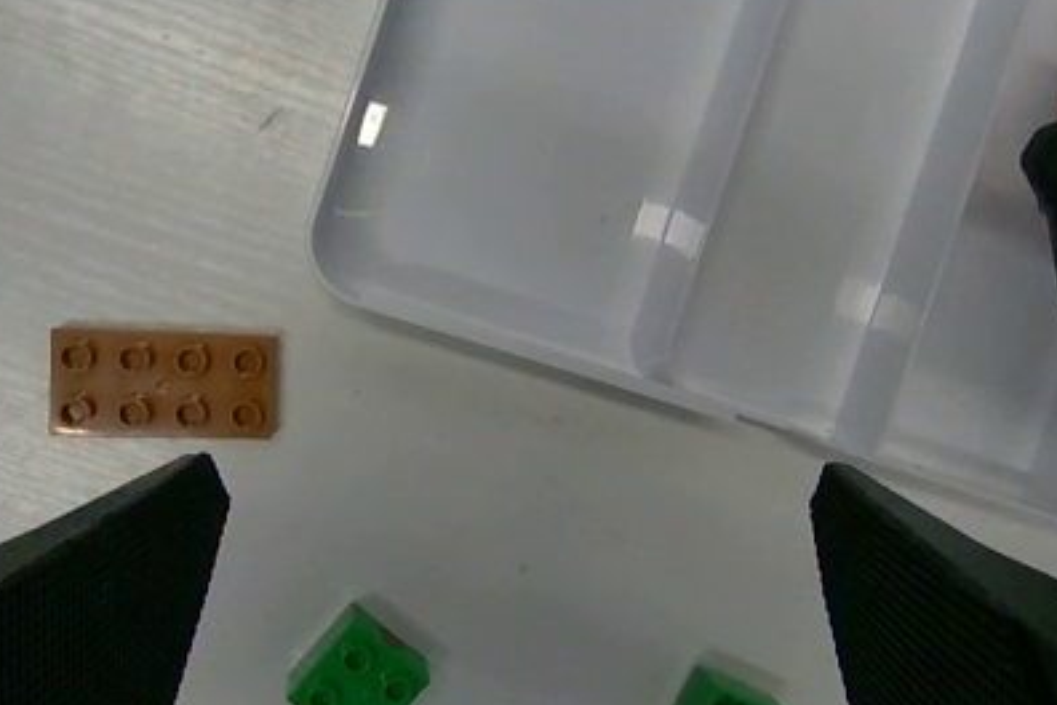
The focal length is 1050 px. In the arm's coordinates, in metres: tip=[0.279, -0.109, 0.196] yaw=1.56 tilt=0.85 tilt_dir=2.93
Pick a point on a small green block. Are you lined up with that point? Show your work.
Small green block: at (359, 679)
Spot straight below the gripper: (409, 378)
Error right in the picture ≈ -0.017 m
Error up in the picture ≈ -0.091 m
Picture right, in the arm's axes = (cos(yaw), sin(yaw)) = (cos(1.56), sin(1.56)) = (0.011, 1.000)
Picture up, in the arm's axes = (-sin(yaw), cos(yaw)) = (-1.000, 0.011)
Move = error right × picture right + error up × picture up = -0.017 × (0.011, 1.000) + (-0.091) × (-1.000, 0.011) = (0.091, -0.018) m
New position = tip + move = (0.279, -0.109) + (0.091, -0.018) = (0.370, -0.127) m
Distance to move = √(0.091² + (-0.018)²) = 0.093 m
Lined up (within 0.02 m)? 0.093 ≥ 0.02, so no
